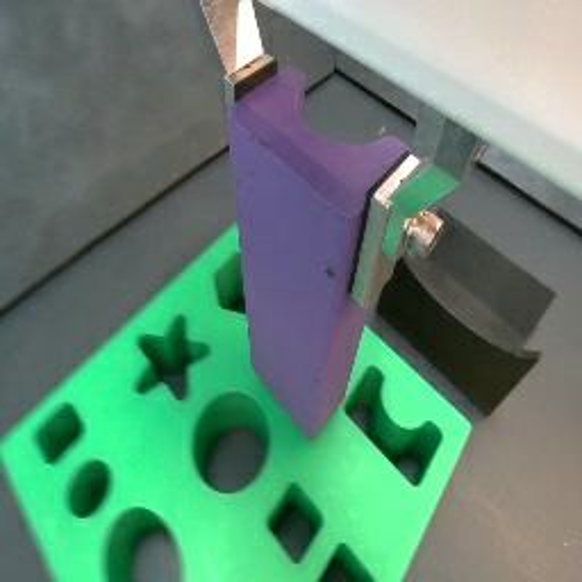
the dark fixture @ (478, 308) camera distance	347 millimetres.
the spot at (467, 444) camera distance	293 millimetres.
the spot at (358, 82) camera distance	548 millimetres.
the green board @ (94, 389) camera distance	255 millimetres.
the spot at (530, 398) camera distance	312 millimetres.
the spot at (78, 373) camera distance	261 millimetres.
